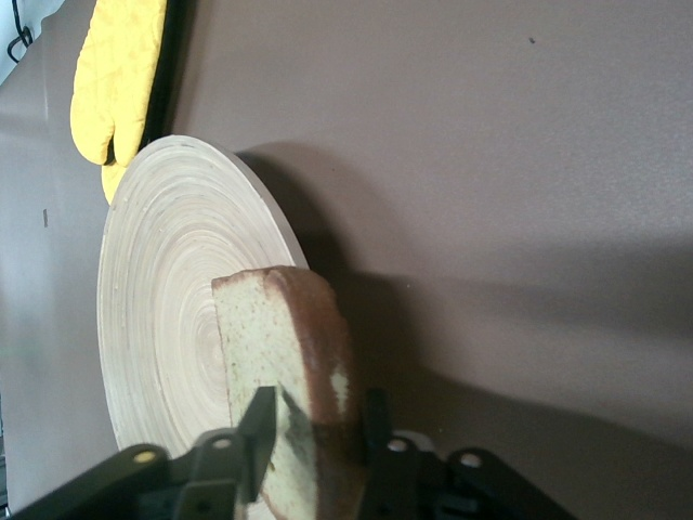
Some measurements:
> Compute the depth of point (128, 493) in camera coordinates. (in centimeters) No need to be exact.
10 centimeters from the camera.
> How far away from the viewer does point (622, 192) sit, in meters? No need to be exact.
The camera is 0.14 meters from point (622, 192).
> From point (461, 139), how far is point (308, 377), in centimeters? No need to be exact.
The distance is about 12 centimeters.
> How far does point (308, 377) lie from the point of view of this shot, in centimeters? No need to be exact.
I'd estimate 14 centimeters.
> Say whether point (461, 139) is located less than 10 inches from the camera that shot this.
Yes.
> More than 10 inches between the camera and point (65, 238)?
Yes.
